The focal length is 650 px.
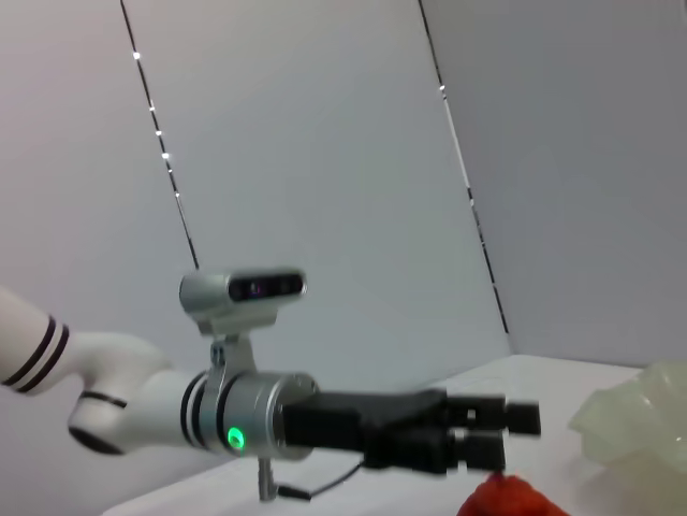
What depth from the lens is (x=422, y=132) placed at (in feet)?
3.10

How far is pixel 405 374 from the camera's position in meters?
0.93

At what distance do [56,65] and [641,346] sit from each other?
77.2cm

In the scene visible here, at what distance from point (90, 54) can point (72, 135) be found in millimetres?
107

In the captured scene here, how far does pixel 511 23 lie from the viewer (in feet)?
2.58

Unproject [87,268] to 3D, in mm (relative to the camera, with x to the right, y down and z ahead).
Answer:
(-326, 11, 811)

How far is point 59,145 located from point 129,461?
400mm

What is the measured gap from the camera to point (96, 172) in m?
0.82

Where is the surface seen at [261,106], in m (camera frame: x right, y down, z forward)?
(-0.121, -0.207, 0.883)

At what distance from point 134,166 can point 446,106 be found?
44.5cm

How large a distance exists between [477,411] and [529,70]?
0.50 meters

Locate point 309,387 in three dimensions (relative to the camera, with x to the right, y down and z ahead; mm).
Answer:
(-30, 92, 469)

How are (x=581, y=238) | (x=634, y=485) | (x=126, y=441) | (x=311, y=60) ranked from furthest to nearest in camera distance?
1. (x=311, y=60)
2. (x=581, y=238)
3. (x=126, y=441)
4. (x=634, y=485)

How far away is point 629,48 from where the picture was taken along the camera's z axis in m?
0.64

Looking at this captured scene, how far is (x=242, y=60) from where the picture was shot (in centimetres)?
88.0

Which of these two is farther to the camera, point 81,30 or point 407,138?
point 407,138

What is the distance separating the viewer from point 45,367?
52.4 cm

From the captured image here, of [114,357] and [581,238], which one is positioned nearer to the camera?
[114,357]

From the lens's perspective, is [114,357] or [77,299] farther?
[77,299]

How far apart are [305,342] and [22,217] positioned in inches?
15.15

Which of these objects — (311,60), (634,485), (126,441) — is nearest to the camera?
(634,485)

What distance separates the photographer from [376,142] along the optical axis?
926mm

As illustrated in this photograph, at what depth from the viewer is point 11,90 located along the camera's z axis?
2.614ft
